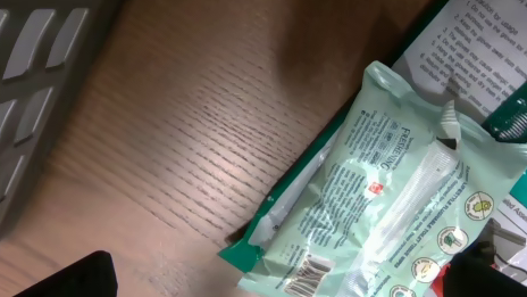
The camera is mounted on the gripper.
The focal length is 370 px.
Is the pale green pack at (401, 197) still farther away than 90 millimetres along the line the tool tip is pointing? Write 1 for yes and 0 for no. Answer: 0
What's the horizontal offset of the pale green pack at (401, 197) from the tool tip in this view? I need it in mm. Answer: The horizontal offset in the image from the tool tip to the pale green pack at (401, 197) is 56 millimetres right.
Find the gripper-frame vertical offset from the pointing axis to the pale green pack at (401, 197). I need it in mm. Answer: The TCP, moving up or down in the gripper frame to center on the pale green pack at (401, 197), needs to go 21 millimetres down.
